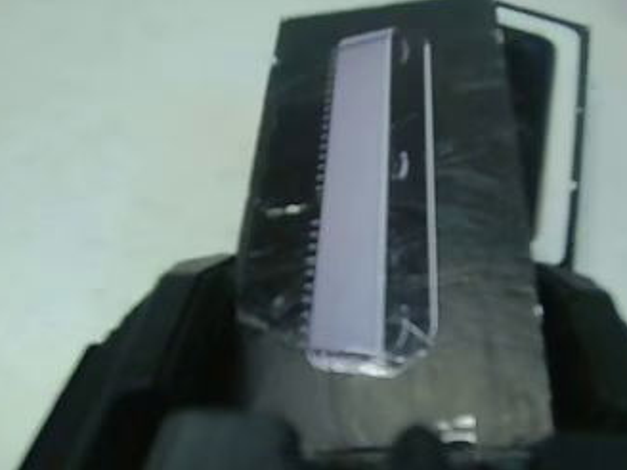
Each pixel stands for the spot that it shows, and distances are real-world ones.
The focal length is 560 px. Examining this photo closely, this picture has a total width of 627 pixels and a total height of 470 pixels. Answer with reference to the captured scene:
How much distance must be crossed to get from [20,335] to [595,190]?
179 millimetres

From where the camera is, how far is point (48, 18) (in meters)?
0.225

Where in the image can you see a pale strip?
[364,188]

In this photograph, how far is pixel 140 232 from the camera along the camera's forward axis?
6.63 inches

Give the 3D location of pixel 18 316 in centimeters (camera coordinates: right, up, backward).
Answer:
(-7.5, -2.1, -15.1)

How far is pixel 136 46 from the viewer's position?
0.218 m

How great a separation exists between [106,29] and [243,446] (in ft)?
0.667

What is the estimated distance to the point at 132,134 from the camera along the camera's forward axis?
0.192 meters

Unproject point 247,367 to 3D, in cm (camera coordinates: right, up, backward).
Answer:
(-1.1, -2.2, -9.3)

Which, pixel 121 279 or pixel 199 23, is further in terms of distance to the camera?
pixel 199 23

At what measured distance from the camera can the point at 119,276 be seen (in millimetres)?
159

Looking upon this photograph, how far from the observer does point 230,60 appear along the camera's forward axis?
8.56 inches

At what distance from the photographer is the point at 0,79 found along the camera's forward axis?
20.4 centimetres

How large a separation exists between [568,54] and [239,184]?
146 mm

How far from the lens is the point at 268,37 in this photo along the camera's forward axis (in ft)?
0.744
